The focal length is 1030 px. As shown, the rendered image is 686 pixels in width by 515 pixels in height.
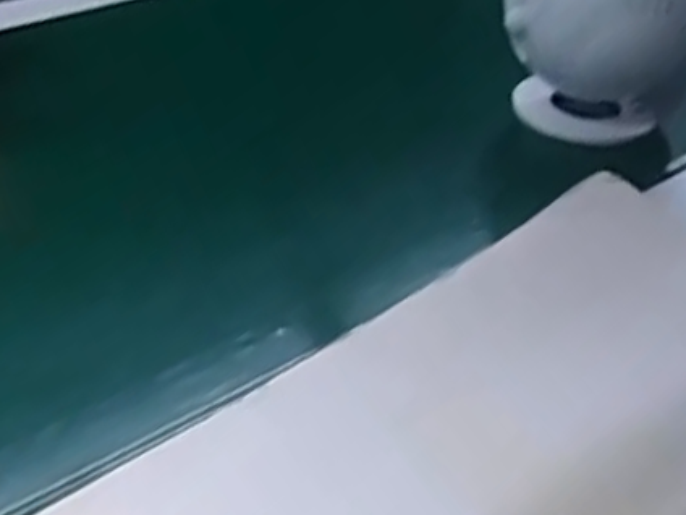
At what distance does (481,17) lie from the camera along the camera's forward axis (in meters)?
0.623

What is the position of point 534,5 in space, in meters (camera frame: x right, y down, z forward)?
(0.109, -0.143, 0.591)

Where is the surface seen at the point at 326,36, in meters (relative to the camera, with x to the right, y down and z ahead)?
(-0.010, -0.134, 0.637)

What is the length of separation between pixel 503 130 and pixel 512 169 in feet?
0.082

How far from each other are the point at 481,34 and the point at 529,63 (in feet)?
0.112

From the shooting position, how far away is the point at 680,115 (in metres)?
0.957

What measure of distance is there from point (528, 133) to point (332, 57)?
0.130 meters

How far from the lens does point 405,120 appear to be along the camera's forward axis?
62.8cm

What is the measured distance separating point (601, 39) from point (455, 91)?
0.100 m

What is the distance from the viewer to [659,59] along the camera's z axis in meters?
0.588

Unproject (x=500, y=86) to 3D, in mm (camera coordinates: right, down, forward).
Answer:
(98, -106, 644)

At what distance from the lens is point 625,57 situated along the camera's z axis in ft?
1.872

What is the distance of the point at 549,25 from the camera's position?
584 mm

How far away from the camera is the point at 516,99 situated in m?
0.652

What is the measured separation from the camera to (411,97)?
2.047 ft

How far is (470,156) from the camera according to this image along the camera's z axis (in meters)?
0.644
